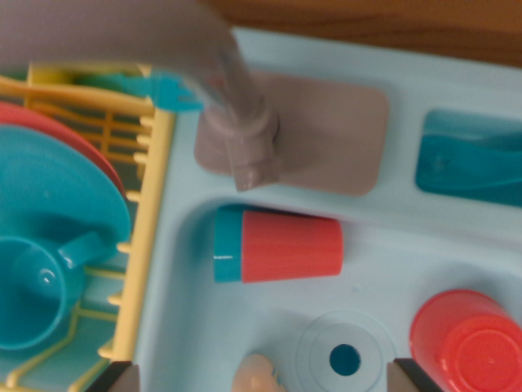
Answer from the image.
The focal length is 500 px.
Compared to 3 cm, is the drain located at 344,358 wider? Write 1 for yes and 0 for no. 0
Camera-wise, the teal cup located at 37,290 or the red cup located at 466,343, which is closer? red cup
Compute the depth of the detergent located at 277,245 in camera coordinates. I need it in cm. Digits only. 26.3
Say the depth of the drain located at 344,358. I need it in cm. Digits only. 29.5
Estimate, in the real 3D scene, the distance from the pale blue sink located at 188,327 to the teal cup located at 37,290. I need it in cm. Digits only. 9.4
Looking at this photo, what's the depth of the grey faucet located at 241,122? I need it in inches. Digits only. 7.0
